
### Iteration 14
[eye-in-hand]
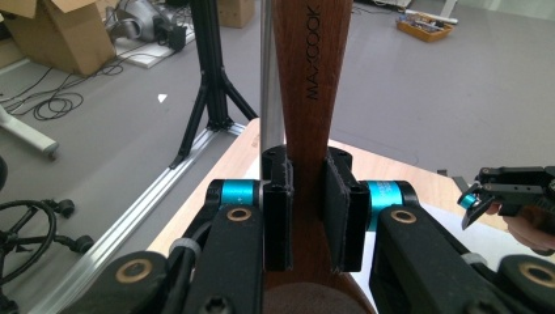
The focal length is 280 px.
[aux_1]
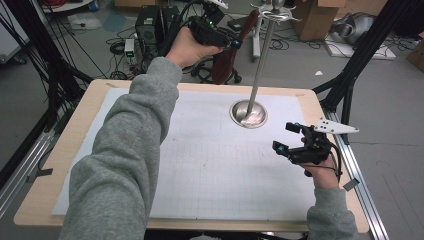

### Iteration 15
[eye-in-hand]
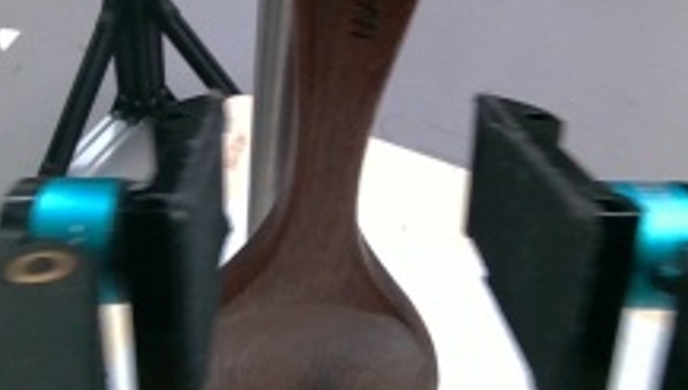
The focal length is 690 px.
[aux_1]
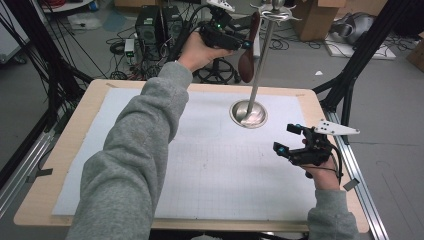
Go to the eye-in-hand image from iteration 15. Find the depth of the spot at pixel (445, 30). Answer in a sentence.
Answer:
I'd estimate 6.2ft.
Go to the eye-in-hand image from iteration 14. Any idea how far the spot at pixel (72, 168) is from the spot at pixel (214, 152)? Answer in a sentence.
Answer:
The distance is about 2.1ft.
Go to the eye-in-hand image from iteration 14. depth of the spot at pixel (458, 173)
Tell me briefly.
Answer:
Close to 4.6ft.
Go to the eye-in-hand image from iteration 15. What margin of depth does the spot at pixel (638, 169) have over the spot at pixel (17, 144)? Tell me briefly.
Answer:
0.7ft behind.
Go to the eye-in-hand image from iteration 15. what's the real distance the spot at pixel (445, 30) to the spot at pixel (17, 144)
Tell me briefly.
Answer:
Roughly 3.7ft.
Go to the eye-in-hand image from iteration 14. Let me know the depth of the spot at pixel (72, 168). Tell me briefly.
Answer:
Close to 4.3ft.
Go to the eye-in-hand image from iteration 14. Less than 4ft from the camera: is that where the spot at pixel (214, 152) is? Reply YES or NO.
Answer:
NO.
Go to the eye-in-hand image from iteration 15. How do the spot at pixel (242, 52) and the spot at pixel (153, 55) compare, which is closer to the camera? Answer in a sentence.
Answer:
It's the spot at pixel (153, 55).
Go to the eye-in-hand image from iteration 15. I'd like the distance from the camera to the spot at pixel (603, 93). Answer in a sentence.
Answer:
It's roughly 5.8ft from the lens.
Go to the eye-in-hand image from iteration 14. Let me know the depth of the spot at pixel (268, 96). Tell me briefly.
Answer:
About 0.6ft from the camera.
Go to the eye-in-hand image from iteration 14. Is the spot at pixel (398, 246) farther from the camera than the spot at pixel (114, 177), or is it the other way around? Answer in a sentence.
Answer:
The spot at pixel (114, 177) lies farther out.
